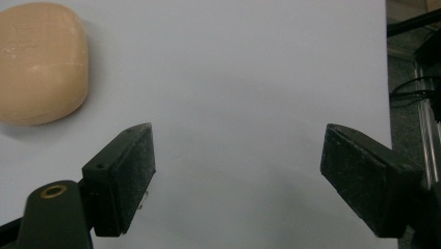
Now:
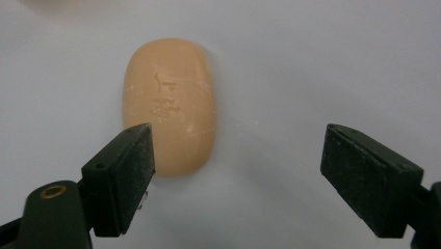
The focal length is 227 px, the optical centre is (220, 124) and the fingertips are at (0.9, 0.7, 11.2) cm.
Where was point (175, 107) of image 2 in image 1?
[33, 44]
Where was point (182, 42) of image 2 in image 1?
[50, 3]
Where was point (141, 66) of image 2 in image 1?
out of view
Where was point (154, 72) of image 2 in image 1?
[13, 21]
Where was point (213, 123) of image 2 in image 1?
[83, 61]
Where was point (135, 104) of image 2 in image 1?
out of view
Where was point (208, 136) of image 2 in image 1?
[75, 69]
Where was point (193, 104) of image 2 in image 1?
[55, 41]
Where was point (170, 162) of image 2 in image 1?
[25, 95]
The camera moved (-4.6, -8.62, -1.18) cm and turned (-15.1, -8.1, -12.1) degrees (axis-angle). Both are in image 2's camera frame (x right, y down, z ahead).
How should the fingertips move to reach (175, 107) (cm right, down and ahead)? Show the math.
Match in image 1: (33, 44)
Lens distortion: small
Without the rotation = (33, 44) rotated by (15.1, 8.1, 12.1) degrees = (85, -58)
Shift in y = -58 − 107 = -165 px
Pixels from centre = -58 − 124 = -182 px
Depth = (focal length × move down − pixels from centre × move ahead) / shift = (227 × (-8.62) − (-182) × (-1.18)) / (-165) = (-1956.74 − 214.76) / (-165) = -2171.5 / (-165) = 13.2 cm
Right of the camera = (x − centre x) × depth / focal length = (175 − 220) × 13.2 / 227 = -2.6 cm
Down from the camera = (y − centre y) × depth / focal length = (107 − 124) × 13.2 / 227 = -1.0 cm
Offset = (right, down, depth) − fingertips = (-2.6, -1.0, 13.2) − (0.9, 0.7, 11.2) = (-3.5, -1.7, 2.0) cm
Would closing now pinch that exact spot? no
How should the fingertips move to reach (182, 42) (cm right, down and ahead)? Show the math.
Match in image 1: (50, 3)
Lens distortion: small
Without the rotation = (50, 3) rotated by (15.1, 8.1, 12.1) degrees = (103, -108)
Shift in y = -108 − 42 = -150 px
Pixels from centre = -108 − 124 = -232 px
Depth = (focal length × move down − pixels from centre × move ahead) / shift = (227 × (-8.62) − (-232) × (-1.18)) / (-150) = (-1956.74 − 273.76) / (-150) = -2230.5 / (-150) = 14.9 cm
Right of the camera = (x − centre x) × depth / focal length = (182 − 220) × 14.9 / 227 = -2.5 cm
Down from the camera = (y − centre y) × depth / focal length = (42 − 124) × 14.9 / 227 = -5.4 cm
Offset = (right, down, depth) − fingertips = (-2.5, -5.4, 14.9) − (0.9, 0.7, 11.2) = (-3.4, -6.1, 3.7) cm
Would closing now pinch that exact spot? no
